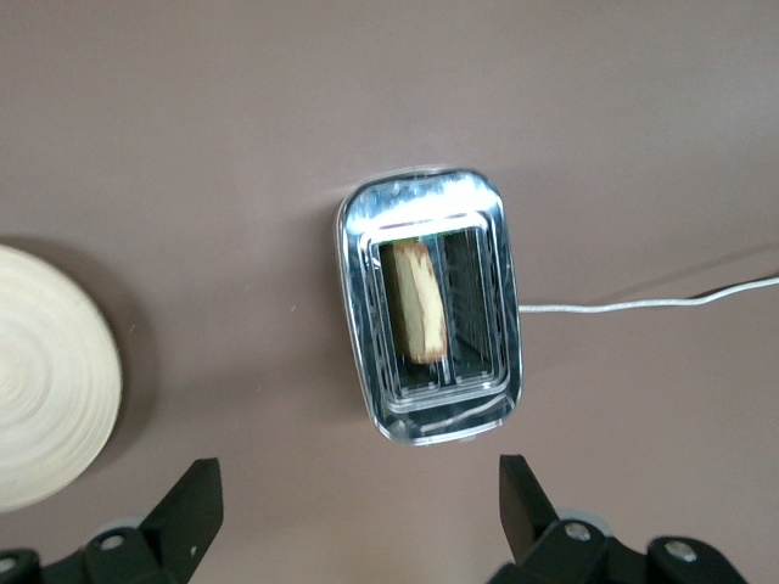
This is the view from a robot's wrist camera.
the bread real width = 2 inches.
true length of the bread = 4 inches.
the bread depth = 17 inches.
